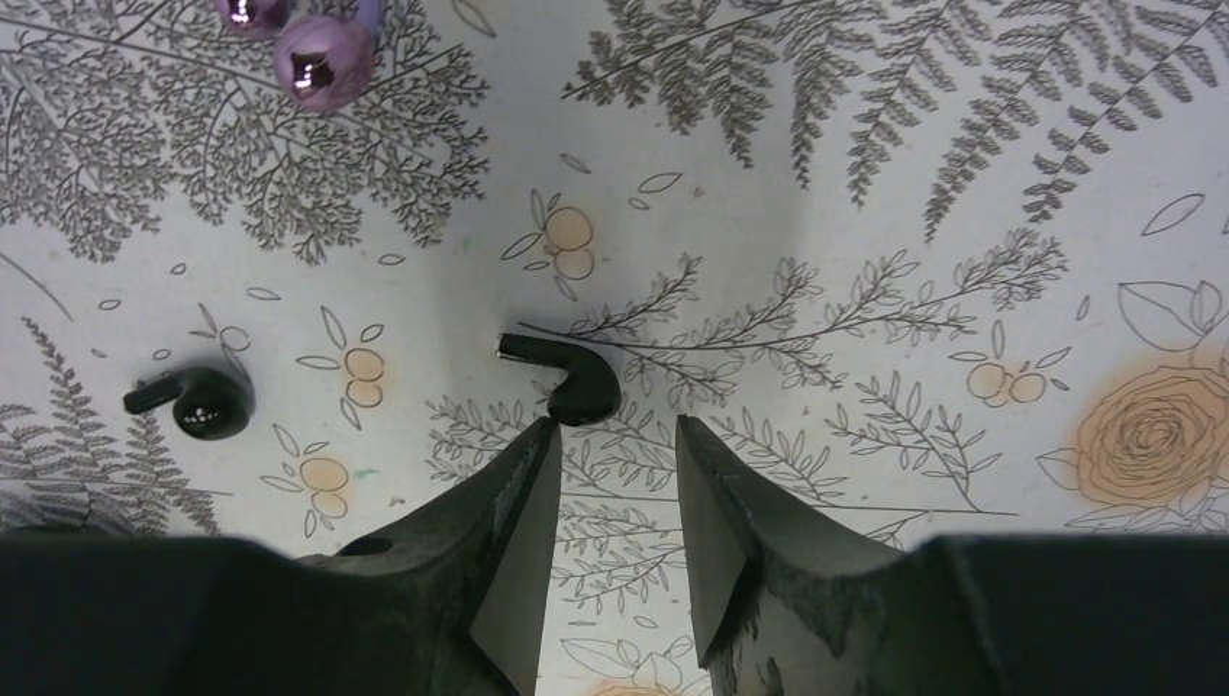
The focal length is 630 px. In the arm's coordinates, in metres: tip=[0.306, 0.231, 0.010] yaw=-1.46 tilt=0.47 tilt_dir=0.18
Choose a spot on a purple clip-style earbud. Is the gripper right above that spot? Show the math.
Purple clip-style earbud: at (326, 44)
Spot straight below the gripper: (618, 417)
Offset right in the picture ≈ -0.051 m
Offset up in the picture ≈ 0.084 m
Picture right, in the arm's axes = (cos(yaw), sin(yaw)) = (cos(-1.46), sin(-1.46)) = (0.111, -0.994)
Picture up, in the arm's axes = (-sin(yaw), cos(yaw)) = (0.994, 0.111)
Move = offset right * picture right + offset up * picture up = -0.051 * (0.111, -0.994) + 0.084 * (0.994, 0.111) = (0.078, 0.060) m
New position = tip + move = (0.306, 0.231) + (0.078, 0.060) = (0.384, 0.291) m
Distance to move = sqrt(0.078^2 + 0.060^2) = 0.098 m
Lined up (within 0.02 m)? 0.098 >= 0.02, so no
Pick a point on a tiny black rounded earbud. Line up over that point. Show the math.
Tiny black rounded earbud: at (210, 409)
Spot straight below the gripper: (618, 417)
Offset right in the picture ≈ -0.096 m
Offset up in the picture ≈ 0.007 m
Picture right, in the arm's axes = (cos(yaw), sin(yaw)) = (cos(-1.46), sin(-1.46)) = (0.111, -0.994)
Picture up, in the arm's axes = (-sin(yaw), cos(yaw)) = (0.994, 0.111)
Move = offset right * picture right + offset up * picture up = -0.096 * (0.111, -0.994) + 0.007 * (0.994, 0.111) = (-0.004, 0.096) m
New position = tip + move = (0.306, 0.231) + (-0.004, 0.096) = (0.302, 0.327) m
Distance to move = sqrt((-0.004)^2 + 0.096^2) = 0.096 m
Lined up already (within 0.02 m)? 0.096 >= 0.02, so no
